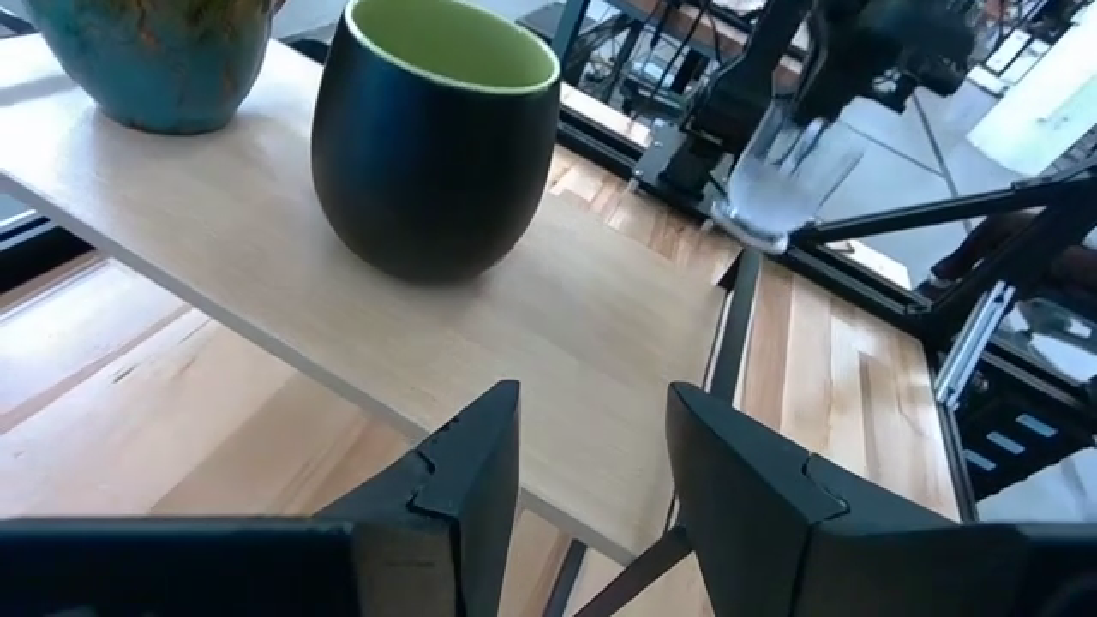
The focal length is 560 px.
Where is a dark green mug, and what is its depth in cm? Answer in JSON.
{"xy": [436, 139], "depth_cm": 20.3}
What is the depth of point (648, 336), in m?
0.301
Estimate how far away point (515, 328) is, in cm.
27.1
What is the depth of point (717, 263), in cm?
66.8
